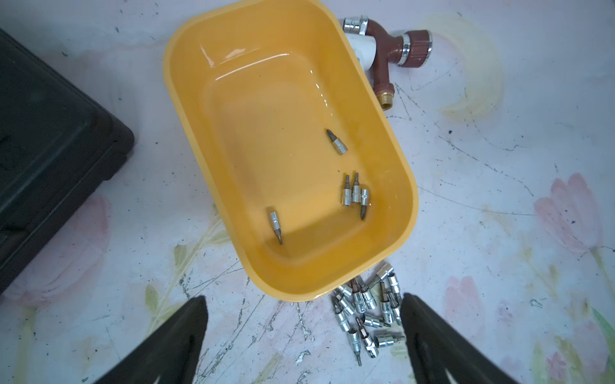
- How far forward, along the gripper's axis, is the black tool case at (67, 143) from the tips of the jaws? Measure in centimeters.
- Close to 9.6 cm.
- In which direction and by how much should the end effector translate sideways to align with the black tool case? Measure in centimeters.
- Around 17.7 cm left.
- Seen from my wrist camera, is the black tool case above or below my line, and how far? Measure in centimeters.
- A correction of 4.2 cm up.
